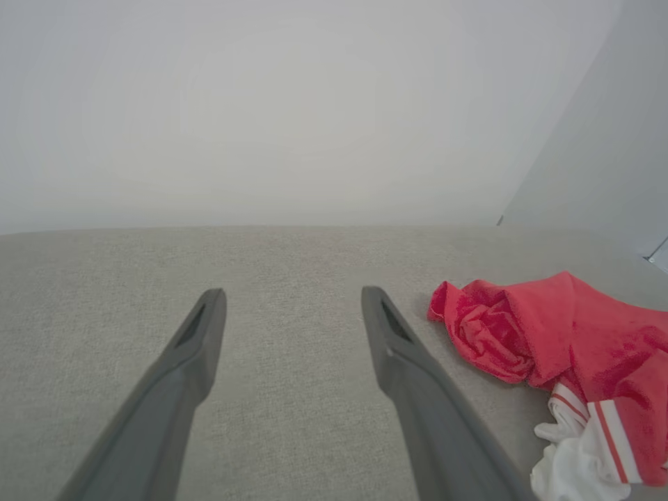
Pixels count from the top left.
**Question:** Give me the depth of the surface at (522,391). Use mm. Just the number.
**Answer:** 297

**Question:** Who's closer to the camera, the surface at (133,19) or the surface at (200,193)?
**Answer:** surface at (133,19)

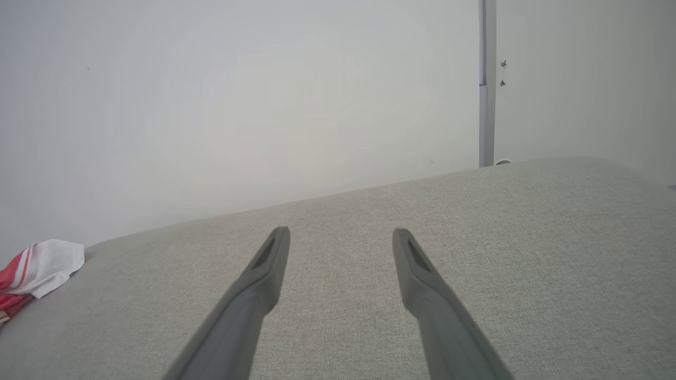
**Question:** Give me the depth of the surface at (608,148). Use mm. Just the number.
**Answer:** 602

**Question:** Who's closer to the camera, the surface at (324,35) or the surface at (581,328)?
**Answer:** surface at (581,328)

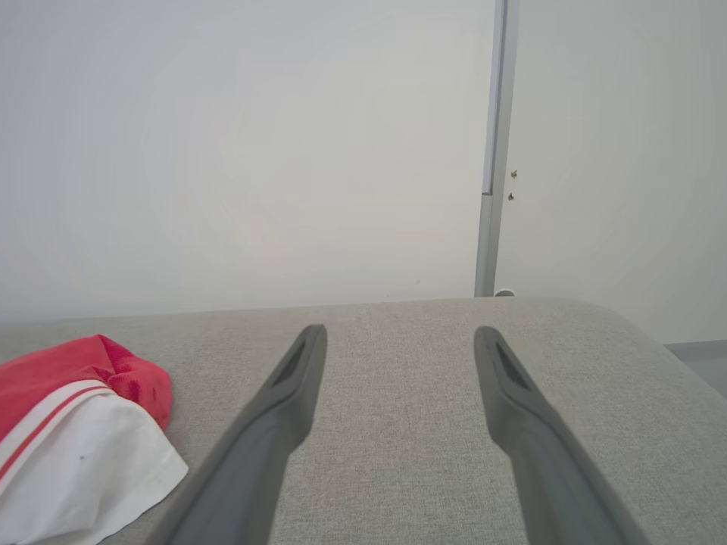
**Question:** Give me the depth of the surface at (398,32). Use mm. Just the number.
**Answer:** 493

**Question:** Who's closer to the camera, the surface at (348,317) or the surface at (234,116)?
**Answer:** surface at (348,317)

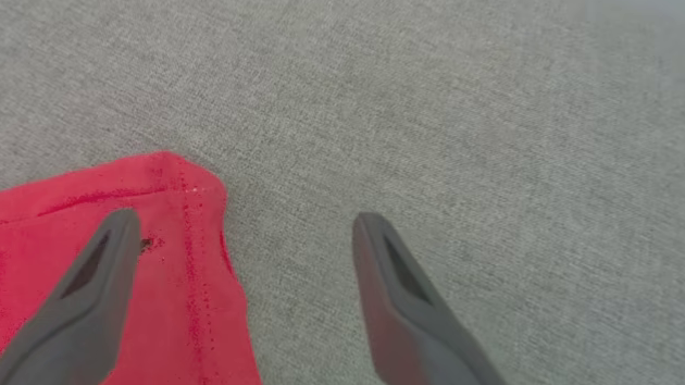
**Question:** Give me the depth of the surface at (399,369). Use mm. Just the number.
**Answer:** 87

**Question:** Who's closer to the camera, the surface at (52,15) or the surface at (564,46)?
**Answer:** surface at (52,15)

